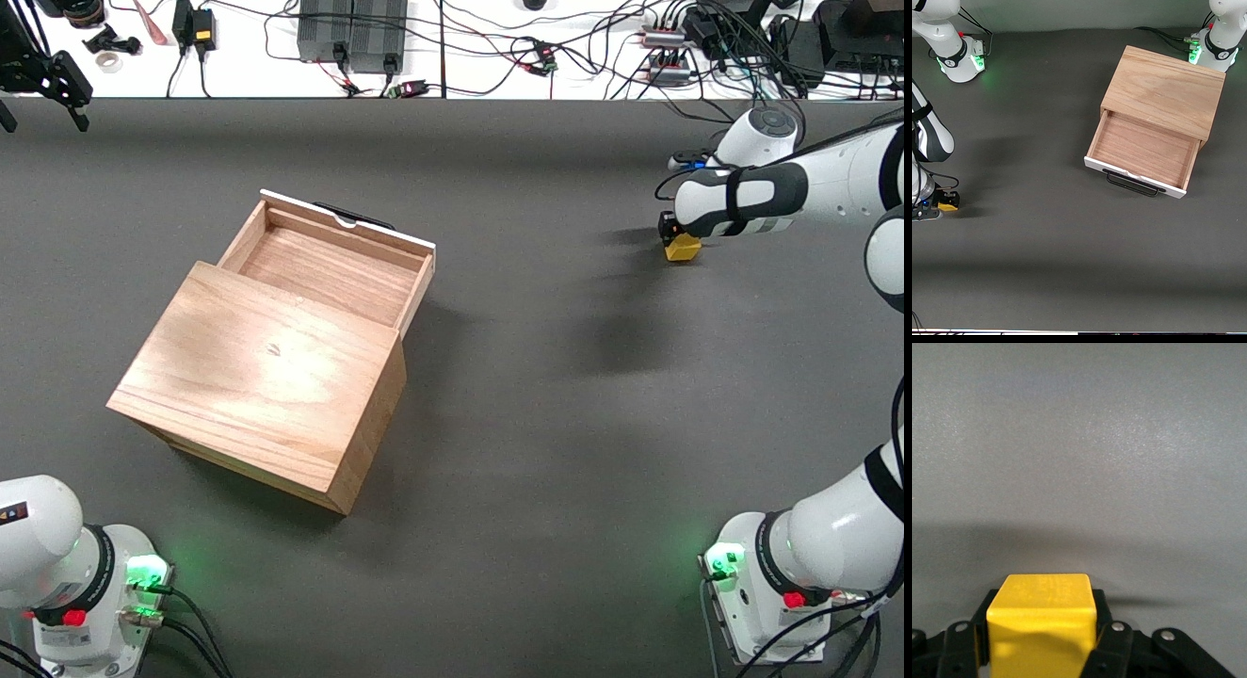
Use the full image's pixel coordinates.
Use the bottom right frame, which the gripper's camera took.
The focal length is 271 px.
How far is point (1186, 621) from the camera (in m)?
0.168
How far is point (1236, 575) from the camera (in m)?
0.165
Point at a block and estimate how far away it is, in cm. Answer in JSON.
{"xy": [1042, 618], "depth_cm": 11.7}
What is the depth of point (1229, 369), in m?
0.156
